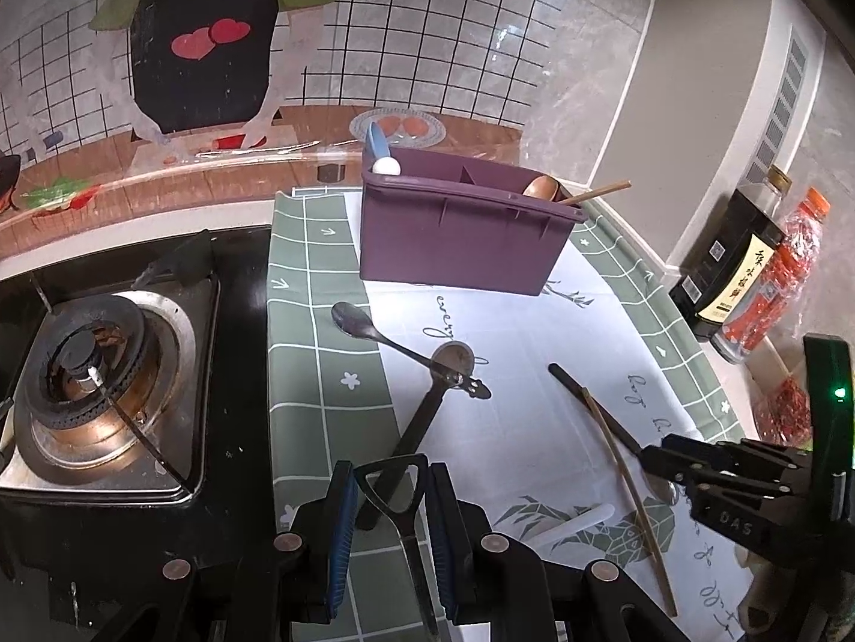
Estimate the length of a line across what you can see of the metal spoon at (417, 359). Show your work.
Actual span ~ 13.5 cm
Edge pixels: (332, 308), (481, 398)
Span in pixels = sqrt((481 - 332)**2 + (398 - 308)**2) = 174 px
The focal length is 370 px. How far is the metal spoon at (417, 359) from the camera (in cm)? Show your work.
Distance from the camera = focal length * actual span / span in pixels = 370 * 13.5 / 174 = 28.7 cm
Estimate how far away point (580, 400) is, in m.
0.277
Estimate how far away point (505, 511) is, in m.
0.215
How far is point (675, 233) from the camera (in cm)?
33.4
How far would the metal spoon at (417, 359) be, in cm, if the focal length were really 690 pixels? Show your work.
Distance from the camera = focal length * actual span / span in pixels = 690 * 13.5 / 174 = 53.5 cm
